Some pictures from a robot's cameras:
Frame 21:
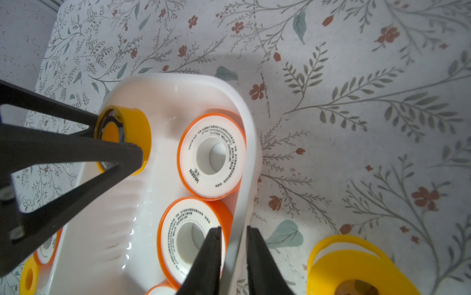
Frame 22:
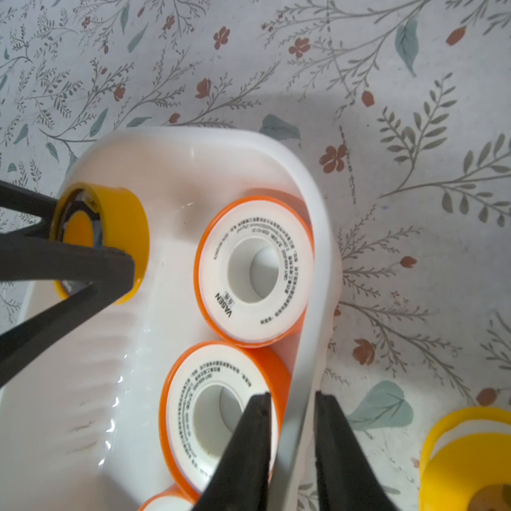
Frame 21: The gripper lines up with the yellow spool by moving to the right.
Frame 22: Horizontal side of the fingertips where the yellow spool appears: right
